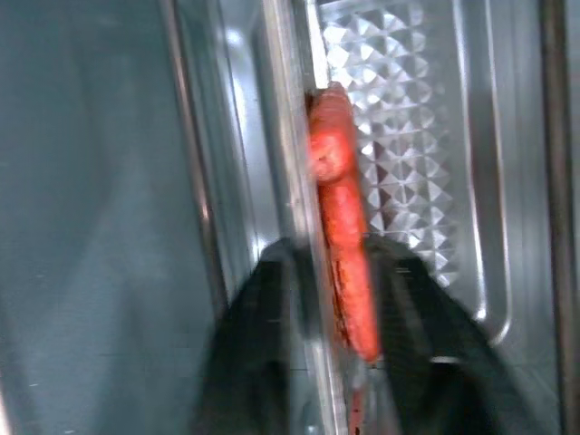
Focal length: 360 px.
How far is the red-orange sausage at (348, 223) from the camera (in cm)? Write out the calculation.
Real size ≈ 1.2 cm
Opposite edges: (323, 226), (366, 221)
Size in pixels = √((366 − 323)² + (226 − 221)²) = 43 px
Distance = focal length × real size / size in pixels = 360 × 1.2 / 43 = 10.0 cm
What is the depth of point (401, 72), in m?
0.226
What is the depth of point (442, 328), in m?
0.065
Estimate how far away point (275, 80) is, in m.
0.088
